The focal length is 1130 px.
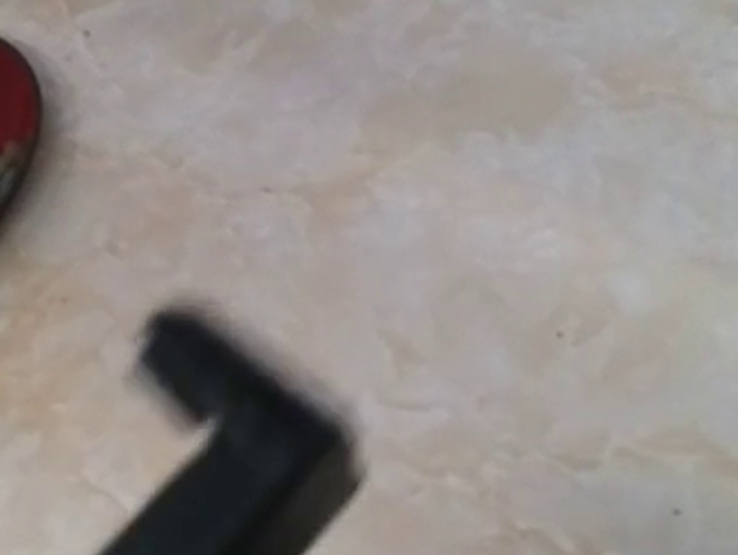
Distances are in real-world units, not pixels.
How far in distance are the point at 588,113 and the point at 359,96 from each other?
90mm

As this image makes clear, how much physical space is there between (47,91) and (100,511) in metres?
0.206

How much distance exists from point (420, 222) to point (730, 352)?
4.60 inches

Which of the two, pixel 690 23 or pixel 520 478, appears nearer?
pixel 520 478

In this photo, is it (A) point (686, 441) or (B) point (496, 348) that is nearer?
(A) point (686, 441)

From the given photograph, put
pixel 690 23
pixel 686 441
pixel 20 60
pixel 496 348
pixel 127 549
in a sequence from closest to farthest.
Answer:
1. pixel 127 549
2. pixel 686 441
3. pixel 496 348
4. pixel 690 23
5. pixel 20 60

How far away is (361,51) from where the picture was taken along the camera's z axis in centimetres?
45.5

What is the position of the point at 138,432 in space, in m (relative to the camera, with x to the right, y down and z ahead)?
(-0.079, 0.053, 0.378)

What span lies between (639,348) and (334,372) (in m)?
0.100

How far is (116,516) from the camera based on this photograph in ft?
1.189

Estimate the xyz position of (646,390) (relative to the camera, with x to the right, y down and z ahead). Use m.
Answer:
(0.087, 0.035, 0.351)

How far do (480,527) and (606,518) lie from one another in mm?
38

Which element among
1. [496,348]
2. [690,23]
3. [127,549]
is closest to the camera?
[127,549]

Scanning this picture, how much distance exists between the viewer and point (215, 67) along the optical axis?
1.532ft

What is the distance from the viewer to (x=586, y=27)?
437 millimetres

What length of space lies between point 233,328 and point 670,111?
177 millimetres

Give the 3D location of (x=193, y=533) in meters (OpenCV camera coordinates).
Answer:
(-0.015, 0.023, 0.098)

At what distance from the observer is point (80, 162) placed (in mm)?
454

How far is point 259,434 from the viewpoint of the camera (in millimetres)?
104

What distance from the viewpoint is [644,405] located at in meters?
0.348

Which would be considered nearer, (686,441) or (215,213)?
(686,441)

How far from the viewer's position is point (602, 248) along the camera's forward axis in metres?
0.382

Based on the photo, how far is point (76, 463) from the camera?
14.81 inches
